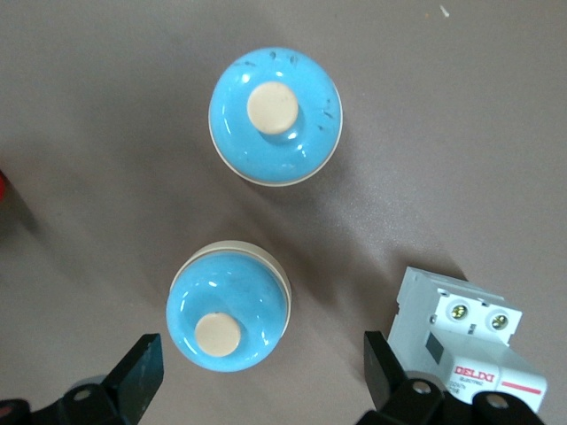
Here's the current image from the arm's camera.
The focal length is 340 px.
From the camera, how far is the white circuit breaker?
Looks like 14.3 cm.
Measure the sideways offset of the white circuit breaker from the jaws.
Roughly 8.1 cm right.
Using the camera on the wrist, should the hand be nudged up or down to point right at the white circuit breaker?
Up in the wrist-cam view.
